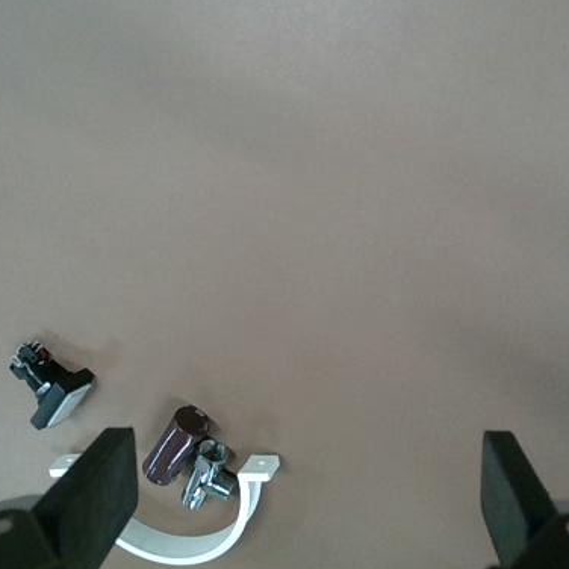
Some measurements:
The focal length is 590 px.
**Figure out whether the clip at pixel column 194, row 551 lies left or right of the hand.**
left

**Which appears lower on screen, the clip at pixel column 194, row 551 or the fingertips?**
the clip at pixel column 194, row 551

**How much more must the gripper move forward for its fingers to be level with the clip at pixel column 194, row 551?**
301 mm

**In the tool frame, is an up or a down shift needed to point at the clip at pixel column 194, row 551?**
down

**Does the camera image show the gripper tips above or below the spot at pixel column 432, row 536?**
above

